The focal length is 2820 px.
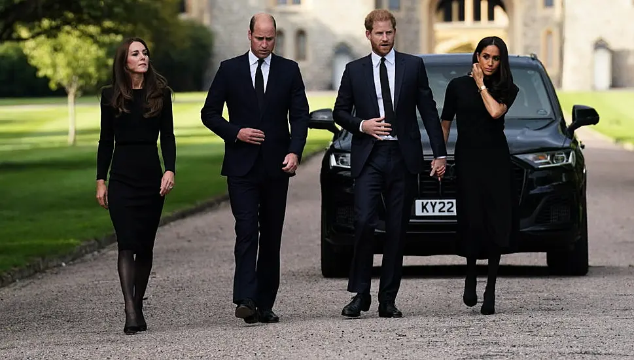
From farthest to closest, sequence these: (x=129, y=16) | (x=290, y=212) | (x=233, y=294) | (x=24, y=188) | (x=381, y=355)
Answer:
(x=129, y=16) > (x=24, y=188) > (x=290, y=212) > (x=233, y=294) > (x=381, y=355)

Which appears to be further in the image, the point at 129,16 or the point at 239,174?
the point at 129,16

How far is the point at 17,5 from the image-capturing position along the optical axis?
183 ft

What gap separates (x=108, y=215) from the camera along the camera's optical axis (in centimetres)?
3634

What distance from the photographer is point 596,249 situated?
27.7 meters

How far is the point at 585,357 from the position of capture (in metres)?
13.2

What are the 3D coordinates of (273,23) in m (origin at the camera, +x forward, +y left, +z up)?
(16.39, 0.25, 0.91)

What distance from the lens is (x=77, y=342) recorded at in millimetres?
15508

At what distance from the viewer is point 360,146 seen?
17.0 meters

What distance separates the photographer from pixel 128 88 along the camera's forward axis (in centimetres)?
1647

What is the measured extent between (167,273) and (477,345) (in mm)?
10473

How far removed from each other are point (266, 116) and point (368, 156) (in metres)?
0.67

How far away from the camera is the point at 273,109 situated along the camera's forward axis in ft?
54.9

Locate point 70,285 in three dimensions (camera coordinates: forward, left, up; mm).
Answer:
(22766, 1987, -853)

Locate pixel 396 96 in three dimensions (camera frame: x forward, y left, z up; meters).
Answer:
(16.91, -0.48, 0.50)

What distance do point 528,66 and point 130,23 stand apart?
119 feet

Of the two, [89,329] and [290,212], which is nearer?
[89,329]

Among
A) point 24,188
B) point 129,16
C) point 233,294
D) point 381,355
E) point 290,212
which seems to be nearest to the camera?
point 381,355

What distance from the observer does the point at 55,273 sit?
25187 mm

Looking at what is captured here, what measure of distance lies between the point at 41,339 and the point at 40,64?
63.4 meters

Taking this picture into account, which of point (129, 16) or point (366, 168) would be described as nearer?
point (366, 168)

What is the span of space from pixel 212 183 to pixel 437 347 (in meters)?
35.2

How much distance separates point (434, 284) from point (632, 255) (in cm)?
593
